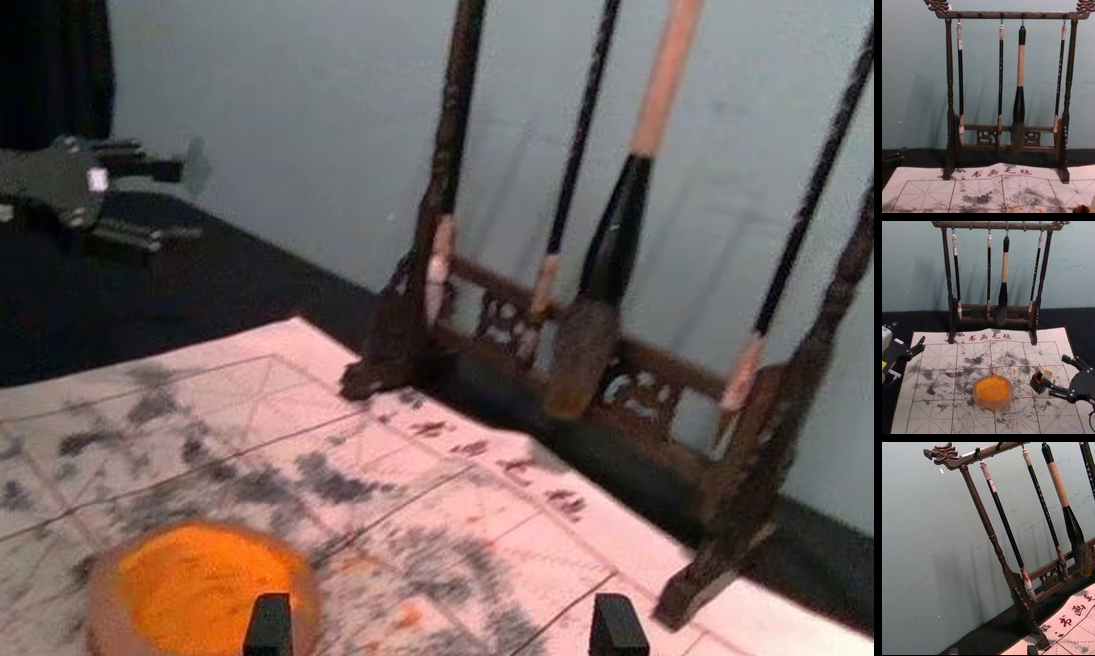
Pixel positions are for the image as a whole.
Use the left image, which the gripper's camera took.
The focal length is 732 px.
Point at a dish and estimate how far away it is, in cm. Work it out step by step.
Location: (206, 592)
Endpoints: (91, 637), (313, 572)
Apparent size = √((313 − 91)² + (637 − 572)²) = 231 px
Real size ≈ 9.3 cm
Distance = focal length × real size / apparent size = 732 × 9.3 / 231 = 29.5 cm
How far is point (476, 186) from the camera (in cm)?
58.8
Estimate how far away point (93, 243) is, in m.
0.402
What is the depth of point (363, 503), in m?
0.399
